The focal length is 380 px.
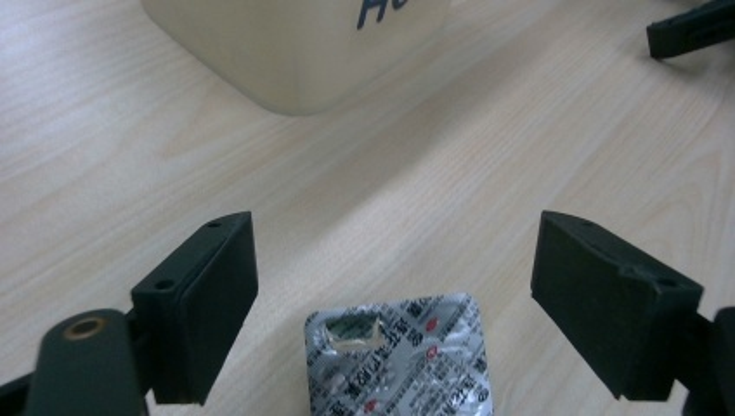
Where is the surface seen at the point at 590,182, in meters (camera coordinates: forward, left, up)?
(0.181, -0.109, 0.012)

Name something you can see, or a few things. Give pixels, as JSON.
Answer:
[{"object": "flat silver foil blister pack", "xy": [399, 359]}]

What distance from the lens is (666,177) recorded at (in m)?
0.19

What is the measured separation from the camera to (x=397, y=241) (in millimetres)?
153

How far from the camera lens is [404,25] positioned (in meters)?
0.19

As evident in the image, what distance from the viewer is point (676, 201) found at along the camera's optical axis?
0.18 m

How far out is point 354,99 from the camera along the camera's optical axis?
0.19 metres

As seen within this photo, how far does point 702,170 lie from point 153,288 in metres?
0.25

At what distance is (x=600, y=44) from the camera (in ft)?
0.80

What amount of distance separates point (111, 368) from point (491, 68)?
0.22 meters

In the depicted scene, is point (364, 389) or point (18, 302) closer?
point (364, 389)

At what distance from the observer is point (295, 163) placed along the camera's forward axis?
16.8 cm

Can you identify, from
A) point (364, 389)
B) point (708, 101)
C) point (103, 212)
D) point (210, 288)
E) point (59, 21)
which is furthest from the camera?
point (708, 101)

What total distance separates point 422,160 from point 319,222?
0.06 m

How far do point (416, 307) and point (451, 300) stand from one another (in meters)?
0.01

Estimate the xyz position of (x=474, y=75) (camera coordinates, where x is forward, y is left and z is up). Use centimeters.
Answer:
(21.3, -6.2, 7.5)

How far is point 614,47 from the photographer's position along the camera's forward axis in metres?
0.24

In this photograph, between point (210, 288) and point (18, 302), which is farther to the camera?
point (18, 302)
